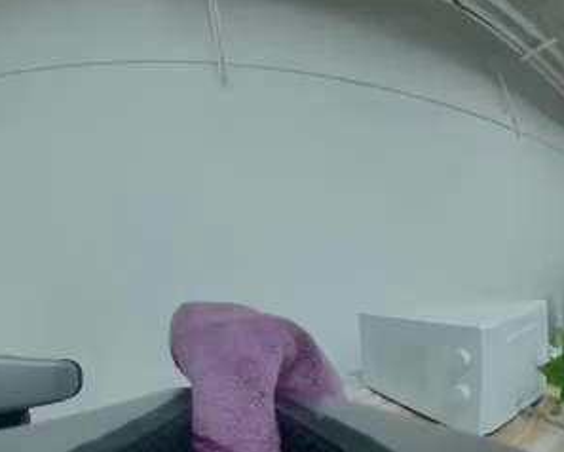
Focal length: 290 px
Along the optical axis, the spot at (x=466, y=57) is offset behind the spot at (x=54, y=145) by 4.3 ft.
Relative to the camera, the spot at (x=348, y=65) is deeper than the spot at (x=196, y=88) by 1.3 ft.
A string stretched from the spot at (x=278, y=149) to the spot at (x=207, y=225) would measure 1.5 ft.
